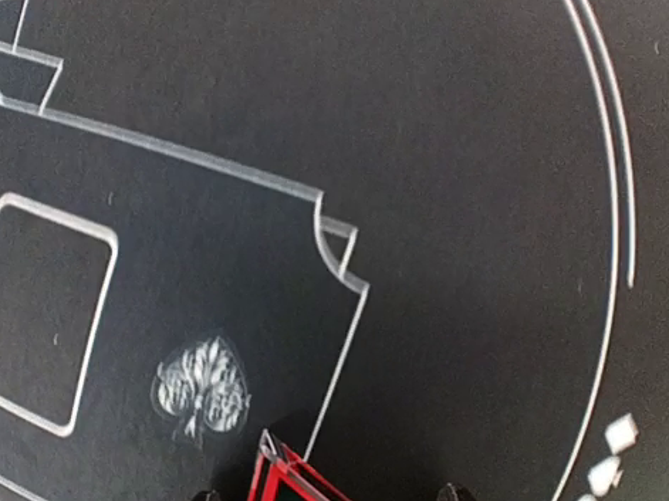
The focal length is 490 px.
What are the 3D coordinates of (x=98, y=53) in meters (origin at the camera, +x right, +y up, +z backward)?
(-0.051, 0.043, -0.093)

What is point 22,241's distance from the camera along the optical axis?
9.2 centimetres

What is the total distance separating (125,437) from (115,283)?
0.108 feet

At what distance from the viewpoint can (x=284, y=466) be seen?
0.285 ft

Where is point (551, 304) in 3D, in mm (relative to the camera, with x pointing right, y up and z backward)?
(45, -11, -95)

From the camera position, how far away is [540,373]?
94 millimetres

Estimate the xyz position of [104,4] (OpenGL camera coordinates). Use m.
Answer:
(-0.051, 0.056, -0.093)

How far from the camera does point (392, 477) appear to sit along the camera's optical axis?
0.093m

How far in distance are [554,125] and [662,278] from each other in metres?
0.044

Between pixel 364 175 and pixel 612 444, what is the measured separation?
0.273 feet

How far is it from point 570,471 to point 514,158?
0.071 metres

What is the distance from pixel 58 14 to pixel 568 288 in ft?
0.423

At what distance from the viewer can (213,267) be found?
0.093 metres

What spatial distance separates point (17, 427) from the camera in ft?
0.299

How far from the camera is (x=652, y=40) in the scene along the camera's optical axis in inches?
3.80

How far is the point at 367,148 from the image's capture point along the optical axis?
0.094 metres

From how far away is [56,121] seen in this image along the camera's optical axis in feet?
0.302

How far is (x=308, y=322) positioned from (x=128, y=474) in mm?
52
